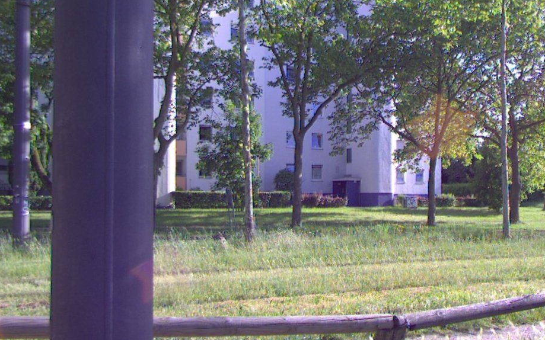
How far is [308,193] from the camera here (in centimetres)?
4648

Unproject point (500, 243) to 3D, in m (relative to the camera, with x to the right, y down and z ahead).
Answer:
(5.91, 1.85, 14.60)

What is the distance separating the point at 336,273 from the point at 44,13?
306 inches

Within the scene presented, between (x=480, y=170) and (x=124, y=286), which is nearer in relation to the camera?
(x=124, y=286)

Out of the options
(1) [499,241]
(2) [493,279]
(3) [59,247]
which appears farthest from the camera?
(1) [499,241]

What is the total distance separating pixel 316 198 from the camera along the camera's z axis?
46.7 m

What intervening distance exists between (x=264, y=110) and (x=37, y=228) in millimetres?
48861

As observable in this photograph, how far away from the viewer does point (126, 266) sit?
11.1m

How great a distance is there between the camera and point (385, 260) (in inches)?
454

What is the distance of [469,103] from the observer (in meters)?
32.7

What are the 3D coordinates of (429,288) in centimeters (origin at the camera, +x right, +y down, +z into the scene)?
(221, 161, 801)

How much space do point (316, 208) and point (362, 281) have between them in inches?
1162

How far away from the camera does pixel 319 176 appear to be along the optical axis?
53063 mm

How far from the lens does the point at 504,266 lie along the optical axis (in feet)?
33.6

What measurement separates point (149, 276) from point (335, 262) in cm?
382

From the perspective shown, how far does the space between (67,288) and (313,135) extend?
47.8 metres

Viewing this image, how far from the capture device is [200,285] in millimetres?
8314

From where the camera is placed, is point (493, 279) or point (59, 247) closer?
point (493, 279)

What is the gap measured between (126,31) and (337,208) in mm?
37048

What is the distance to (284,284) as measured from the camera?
8469 mm

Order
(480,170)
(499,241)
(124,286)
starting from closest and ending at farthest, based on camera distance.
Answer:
(124,286) → (499,241) → (480,170)

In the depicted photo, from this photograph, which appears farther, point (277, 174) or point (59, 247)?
point (277, 174)

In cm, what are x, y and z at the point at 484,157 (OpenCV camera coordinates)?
(1770, -104, 4710)
